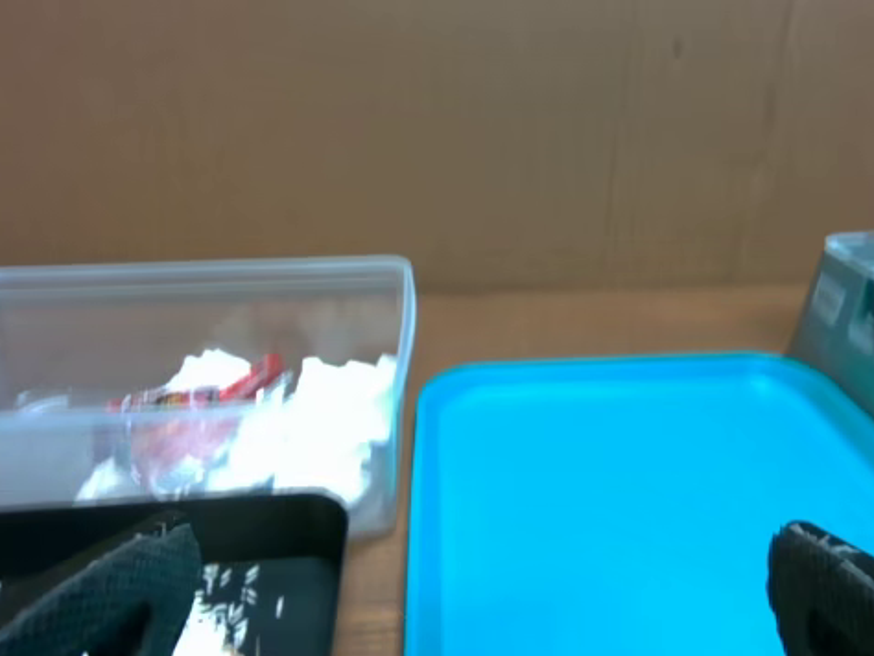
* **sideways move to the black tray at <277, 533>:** left by 105 millimeters
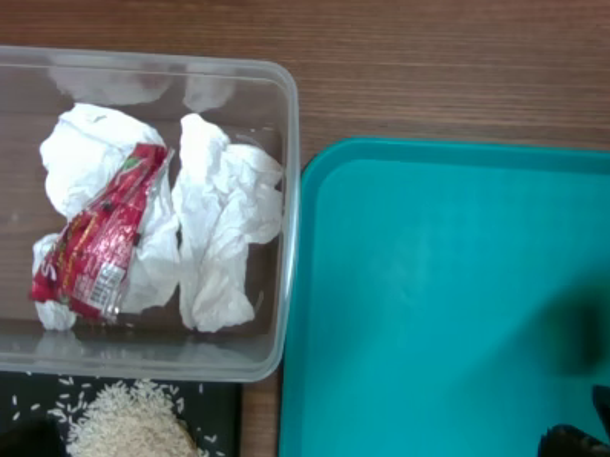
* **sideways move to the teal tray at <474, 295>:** right by 130 millimeters
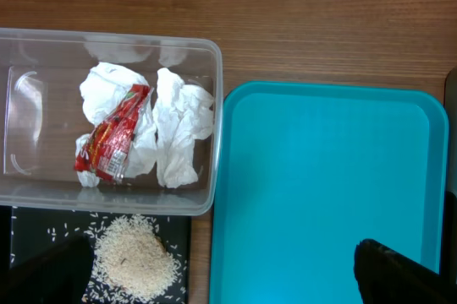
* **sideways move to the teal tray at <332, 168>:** right by 148 millimeters
